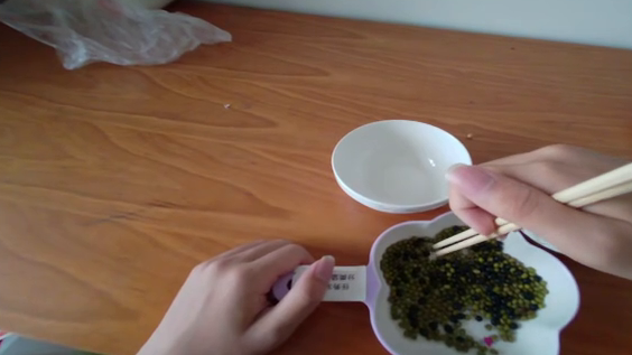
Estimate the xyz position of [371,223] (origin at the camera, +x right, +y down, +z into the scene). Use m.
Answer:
(0.052, 0.054, 0.314)

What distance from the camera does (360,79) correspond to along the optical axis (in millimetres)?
435

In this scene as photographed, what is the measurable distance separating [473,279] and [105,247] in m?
0.302

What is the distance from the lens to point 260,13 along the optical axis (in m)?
0.576

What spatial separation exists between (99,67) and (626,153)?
657 millimetres

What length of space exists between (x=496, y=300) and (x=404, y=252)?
0.080 metres

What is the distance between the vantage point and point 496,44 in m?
0.462

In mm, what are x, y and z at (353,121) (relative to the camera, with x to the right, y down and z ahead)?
(44, -87, 393)

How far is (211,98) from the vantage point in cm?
43.8

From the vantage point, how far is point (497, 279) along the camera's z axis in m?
0.260

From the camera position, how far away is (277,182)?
1.147ft

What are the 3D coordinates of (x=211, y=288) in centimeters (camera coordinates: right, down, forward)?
(-6.3, 9.1, 24.0)

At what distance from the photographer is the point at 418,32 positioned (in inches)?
19.83

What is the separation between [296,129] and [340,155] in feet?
0.327

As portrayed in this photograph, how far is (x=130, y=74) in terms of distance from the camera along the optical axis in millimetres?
480

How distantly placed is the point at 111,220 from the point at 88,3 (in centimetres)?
41.3

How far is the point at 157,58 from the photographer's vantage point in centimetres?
47.8

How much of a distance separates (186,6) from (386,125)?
52.8 cm
